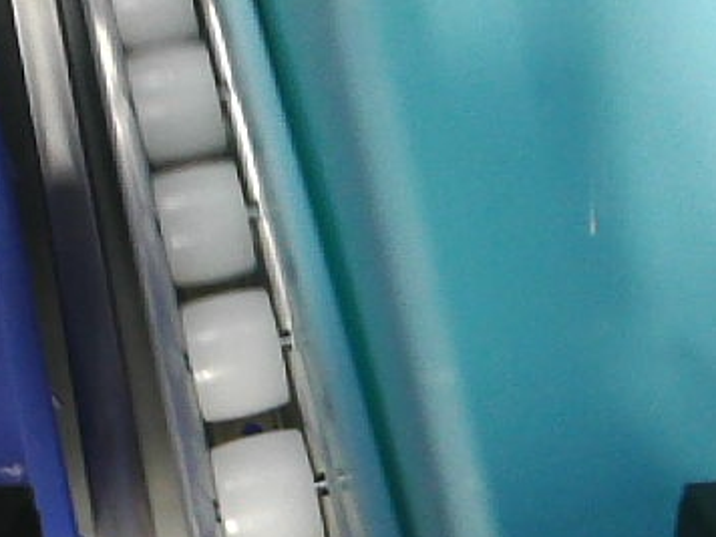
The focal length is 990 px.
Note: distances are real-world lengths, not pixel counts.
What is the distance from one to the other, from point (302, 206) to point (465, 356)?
0.10 metres

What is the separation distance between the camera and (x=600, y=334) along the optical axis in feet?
0.70

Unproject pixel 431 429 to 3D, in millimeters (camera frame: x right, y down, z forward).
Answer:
(8, 17, 103)

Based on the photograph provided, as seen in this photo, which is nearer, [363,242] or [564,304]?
[363,242]

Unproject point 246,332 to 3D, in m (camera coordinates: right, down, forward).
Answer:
(-0.026, 0.015, 0.237)

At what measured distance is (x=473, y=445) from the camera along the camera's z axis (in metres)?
0.22

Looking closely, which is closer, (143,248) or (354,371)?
(354,371)

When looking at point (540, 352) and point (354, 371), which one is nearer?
point (354, 371)

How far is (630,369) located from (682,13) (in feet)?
0.26

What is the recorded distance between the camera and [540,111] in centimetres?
21.5

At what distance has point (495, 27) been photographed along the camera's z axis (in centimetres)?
21.6

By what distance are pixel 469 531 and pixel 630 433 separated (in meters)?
0.12

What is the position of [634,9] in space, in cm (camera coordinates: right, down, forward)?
(5.9, -5.6, 21.6)

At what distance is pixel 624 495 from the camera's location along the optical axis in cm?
21.5

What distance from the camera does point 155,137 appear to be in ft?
0.83

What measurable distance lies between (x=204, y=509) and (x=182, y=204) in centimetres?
7.3

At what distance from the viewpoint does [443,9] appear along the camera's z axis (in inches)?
8.56

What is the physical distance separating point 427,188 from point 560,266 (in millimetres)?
33

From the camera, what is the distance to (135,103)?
9.96 inches

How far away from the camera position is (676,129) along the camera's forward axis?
0.708ft

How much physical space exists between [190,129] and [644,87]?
110 mm
